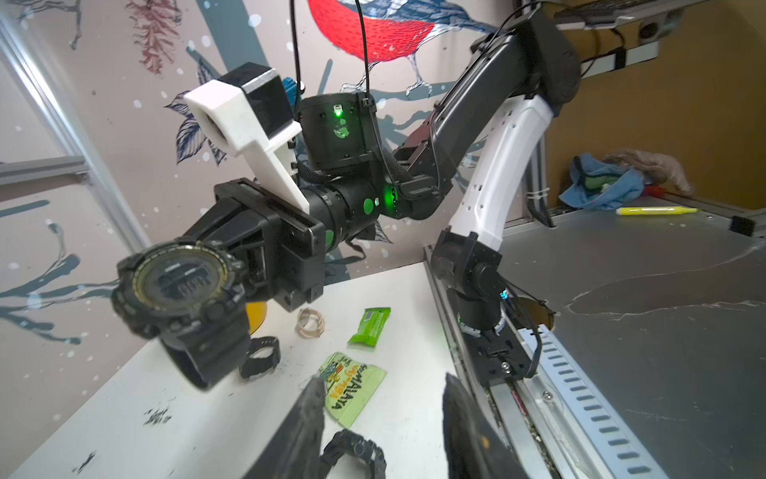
From the middle of the image, which direction, right or left, should a sideways sweep go so that it reaches the border having never met the black watch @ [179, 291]?
=> right
To set a block down between the black watch and the pale green snack packet @ [352, 380] in the image, which side of the black watch should it go on, left or right?
=> right
Consider two claims. First: the pale green snack packet @ [352, 380] is farther from the lens than the black watch. Second: the black watch is farther from the lens than the pale green snack packet @ [352, 380]. Which one is wrong, the second claim or the first claim?
=> the second claim
Cutting a taut straight cable from the camera to each object, which object, the pale green snack packet @ [352, 380] or the black watch, gets the shorter cable?
=> the black watch
If a horizontal line swept up the image from its bottom edge, which would it touch first, the pale green snack packet @ [352, 380] or the black watch?
=> the pale green snack packet
